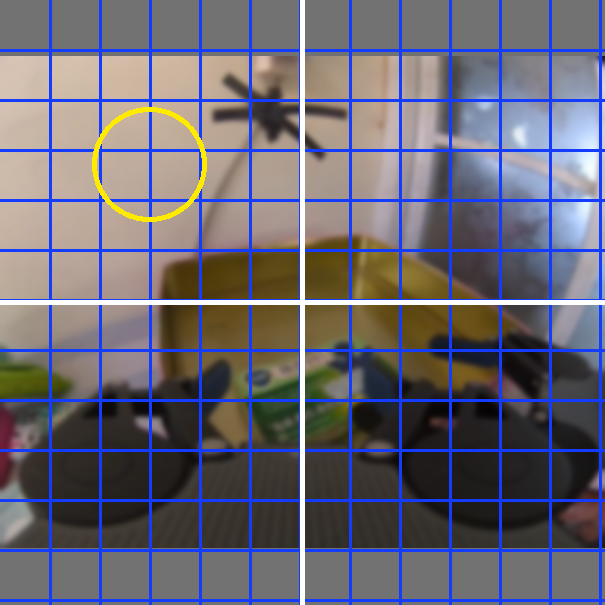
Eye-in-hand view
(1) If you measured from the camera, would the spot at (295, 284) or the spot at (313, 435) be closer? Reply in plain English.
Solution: Closer: the spot at (313, 435)
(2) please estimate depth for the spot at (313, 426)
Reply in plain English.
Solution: Estimated at 17.9 centimeters.
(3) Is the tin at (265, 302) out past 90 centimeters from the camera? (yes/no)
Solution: No.
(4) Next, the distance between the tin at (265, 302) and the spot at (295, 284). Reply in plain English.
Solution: Straight line: 6.3 centimeters.
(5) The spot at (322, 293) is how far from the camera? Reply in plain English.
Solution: Depth: 40.5 centimeters.
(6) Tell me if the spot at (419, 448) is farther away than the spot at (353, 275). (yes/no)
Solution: No.
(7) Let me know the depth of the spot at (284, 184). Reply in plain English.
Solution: Depth: 40.6 centimeters.
